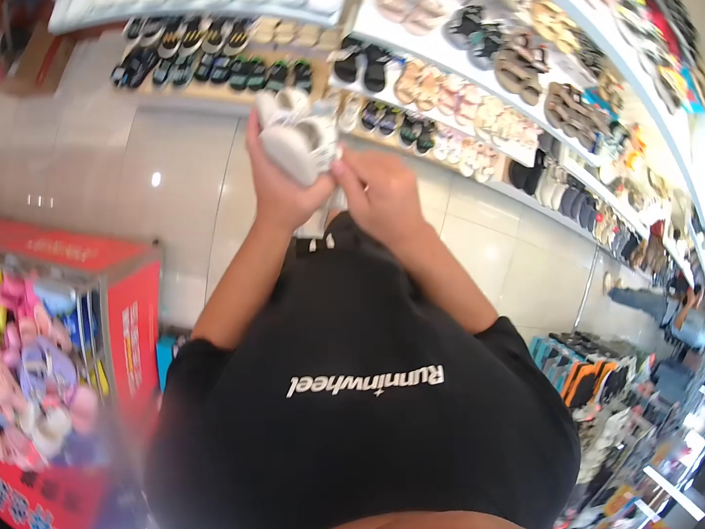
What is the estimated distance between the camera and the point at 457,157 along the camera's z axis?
1.393m

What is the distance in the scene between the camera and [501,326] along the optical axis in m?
0.404

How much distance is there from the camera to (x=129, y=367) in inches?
35.67

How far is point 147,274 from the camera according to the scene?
1057 mm

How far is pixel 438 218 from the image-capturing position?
1722mm

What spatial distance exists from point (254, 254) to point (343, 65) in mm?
901

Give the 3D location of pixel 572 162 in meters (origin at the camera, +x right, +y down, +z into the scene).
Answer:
(1.015, -0.480, 1.063)

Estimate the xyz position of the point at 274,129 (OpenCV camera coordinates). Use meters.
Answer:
(-0.083, -0.145, 0.293)

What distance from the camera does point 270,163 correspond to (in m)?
0.323

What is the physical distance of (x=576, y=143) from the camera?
777 millimetres

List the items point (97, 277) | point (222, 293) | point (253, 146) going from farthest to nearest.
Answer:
point (97, 277) → point (222, 293) → point (253, 146)

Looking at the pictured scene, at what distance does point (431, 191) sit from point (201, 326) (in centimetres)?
147.6

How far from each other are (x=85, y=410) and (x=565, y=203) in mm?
2448

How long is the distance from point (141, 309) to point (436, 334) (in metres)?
1.201

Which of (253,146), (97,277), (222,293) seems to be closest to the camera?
(253,146)

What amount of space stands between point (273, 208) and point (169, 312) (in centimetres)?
150.6

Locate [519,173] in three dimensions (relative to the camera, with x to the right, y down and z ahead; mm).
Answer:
(863, -473, 1342)

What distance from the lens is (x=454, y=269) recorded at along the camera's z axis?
0.372 metres

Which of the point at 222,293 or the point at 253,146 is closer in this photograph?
the point at 253,146

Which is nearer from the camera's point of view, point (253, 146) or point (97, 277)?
point (253, 146)

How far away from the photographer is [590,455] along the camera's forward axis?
1.448 m

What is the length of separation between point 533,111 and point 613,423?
242.1 centimetres
